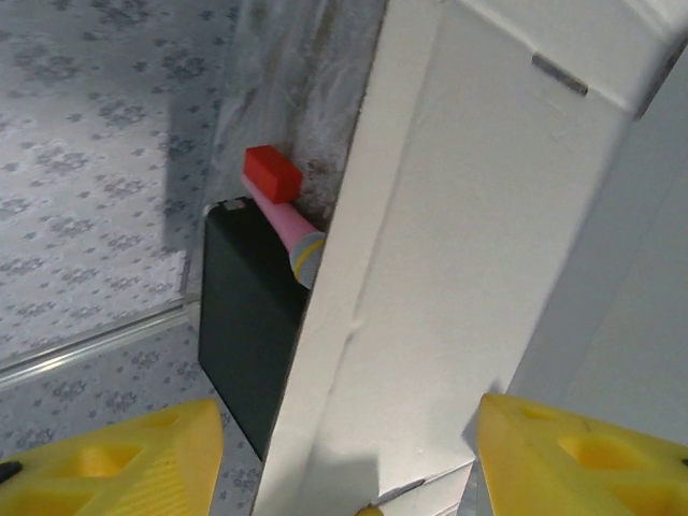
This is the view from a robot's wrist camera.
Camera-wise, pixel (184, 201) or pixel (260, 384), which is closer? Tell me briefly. Pixel (260, 384) is closest.
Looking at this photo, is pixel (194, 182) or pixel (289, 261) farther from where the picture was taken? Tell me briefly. Pixel (194, 182), by depth.
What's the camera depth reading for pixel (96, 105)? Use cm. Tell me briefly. Looks like 43.9 cm.
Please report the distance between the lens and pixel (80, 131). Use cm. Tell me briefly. Depth: 45.2 cm.
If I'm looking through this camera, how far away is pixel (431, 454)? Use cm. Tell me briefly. That's 20.7 cm.
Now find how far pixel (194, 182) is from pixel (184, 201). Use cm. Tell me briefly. Estimated: 4.1 cm.
